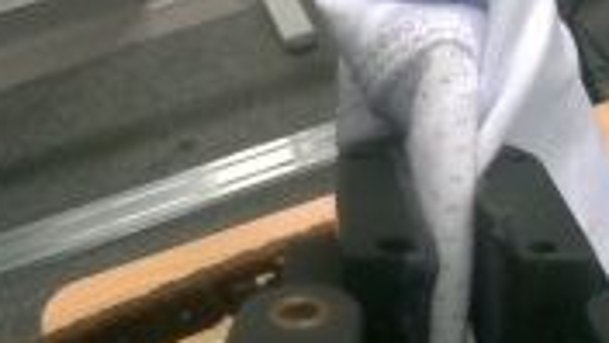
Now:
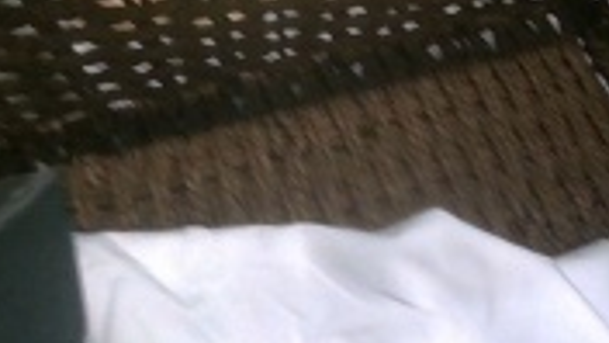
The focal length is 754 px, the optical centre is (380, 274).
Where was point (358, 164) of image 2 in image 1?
out of view
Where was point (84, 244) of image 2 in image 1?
out of view
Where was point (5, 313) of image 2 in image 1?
on the gripper
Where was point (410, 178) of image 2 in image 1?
out of view
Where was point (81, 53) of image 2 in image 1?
out of view
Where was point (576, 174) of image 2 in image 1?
out of view
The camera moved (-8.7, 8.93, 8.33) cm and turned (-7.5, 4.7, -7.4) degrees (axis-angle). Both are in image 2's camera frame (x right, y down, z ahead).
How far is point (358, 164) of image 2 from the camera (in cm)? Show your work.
Match in image 1: out of view, so can't triangulate
Depth: about 26.7 cm
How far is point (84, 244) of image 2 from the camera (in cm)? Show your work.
Match in image 1: out of view, so can't triangulate
Depth: about 21.4 cm
